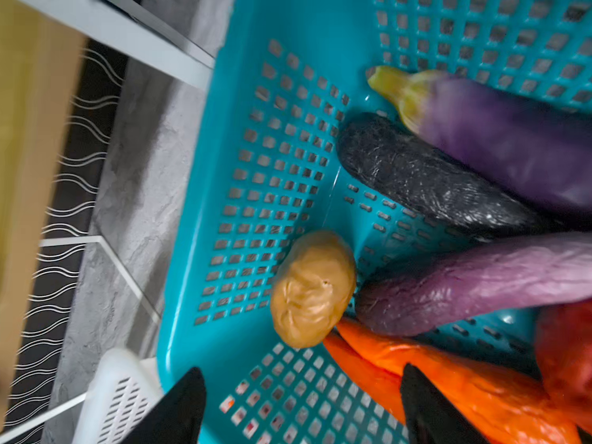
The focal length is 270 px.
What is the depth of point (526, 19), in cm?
10.0
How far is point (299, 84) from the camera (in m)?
0.155
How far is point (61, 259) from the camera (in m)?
0.448
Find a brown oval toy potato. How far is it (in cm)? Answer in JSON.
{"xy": [315, 281], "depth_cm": 16.3}
